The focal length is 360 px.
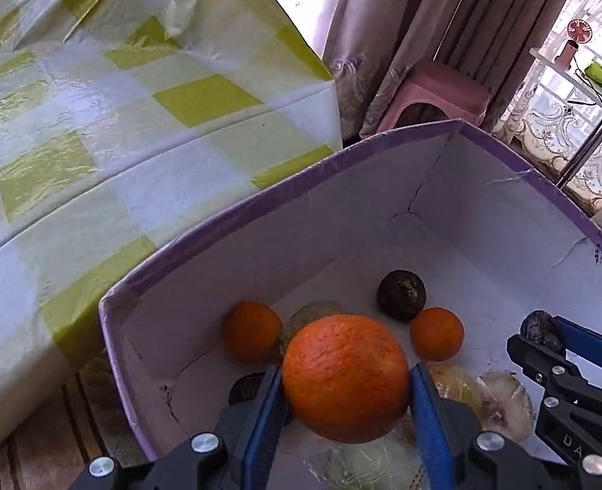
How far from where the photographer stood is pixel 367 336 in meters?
0.105

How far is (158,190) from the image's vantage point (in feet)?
0.527

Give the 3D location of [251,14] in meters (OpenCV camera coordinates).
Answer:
(-0.044, -0.178, 0.236)

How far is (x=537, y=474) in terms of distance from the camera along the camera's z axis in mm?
51

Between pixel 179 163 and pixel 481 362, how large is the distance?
0.860 feet

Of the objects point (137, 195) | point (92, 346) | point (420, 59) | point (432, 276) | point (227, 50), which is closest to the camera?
point (92, 346)

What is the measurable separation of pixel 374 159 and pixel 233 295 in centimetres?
12.3

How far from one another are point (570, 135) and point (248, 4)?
5.696 feet

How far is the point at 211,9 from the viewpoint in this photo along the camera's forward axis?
0.236 metres

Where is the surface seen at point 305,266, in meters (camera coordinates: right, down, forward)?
(0.003, 0.015, 0.256)

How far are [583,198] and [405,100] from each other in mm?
1142

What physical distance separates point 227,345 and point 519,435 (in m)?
0.205

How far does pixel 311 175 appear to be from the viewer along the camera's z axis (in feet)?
0.597

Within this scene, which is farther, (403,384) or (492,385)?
(492,385)

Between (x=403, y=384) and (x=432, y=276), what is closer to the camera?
(x=403, y=384)

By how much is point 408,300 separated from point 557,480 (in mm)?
207

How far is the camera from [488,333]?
27.5cm

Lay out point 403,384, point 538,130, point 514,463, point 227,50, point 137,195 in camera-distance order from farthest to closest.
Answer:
point 538,130 → point 227,50 → point 137,195 → point 403,384 → point 514,463

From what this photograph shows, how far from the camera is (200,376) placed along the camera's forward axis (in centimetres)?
21.2

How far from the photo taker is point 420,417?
0.091 metres

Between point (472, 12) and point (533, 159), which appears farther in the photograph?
point (533, 159)

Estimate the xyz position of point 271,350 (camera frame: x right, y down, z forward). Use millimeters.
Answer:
(-19, 63, 211)

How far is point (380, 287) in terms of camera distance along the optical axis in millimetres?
271
